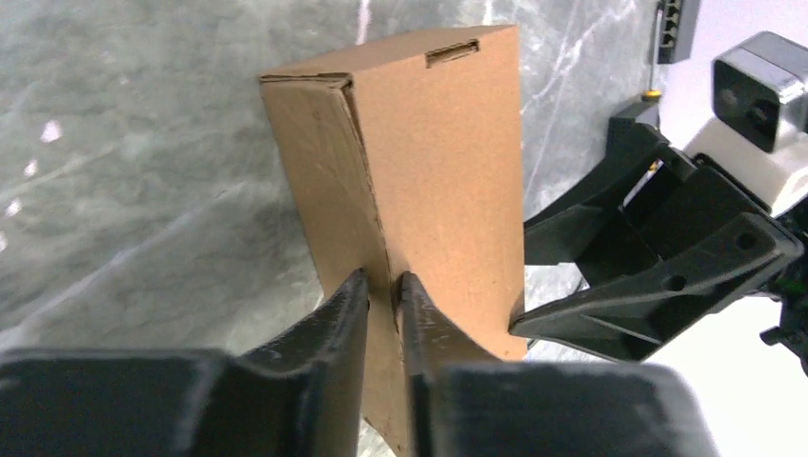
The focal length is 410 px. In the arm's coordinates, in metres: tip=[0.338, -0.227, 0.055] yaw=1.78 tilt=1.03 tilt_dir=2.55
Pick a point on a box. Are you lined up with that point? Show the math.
Box: at (393, 109)
Where the gripper would land, going straight down: (329, 260)
Error right in the image ≈ -0.009 m (measured in the arm's xy plane; from this camera angle, the point appears right of the landing spot)
Error up in the image ≈ 0.058 m
Image right, in the arm's axes = (cos(yaw), sin(yaw)) = (cos(1.78), sin(1.78)) = (-0.208, 0.978)
Image up, in the arm's axes = (-sin(yaw), cos(yaw)) = (-0.978, -0.208)
Move = error right × image right + error up × image up = -0.009 × (-0.208, 0.978) + 0.058 × (-0.978, -0.208) = (-0.055, -0.021) m
Target = tip + move = (0.338, -0.227) + (-0.055, -0.021) = (0.283, -0.248) m
Length of the move = √((-0.055)² + (-0.021)²) = 0.059 m
Lined up (within 0.02 m)? 0.059 ≥ 0.02, so no
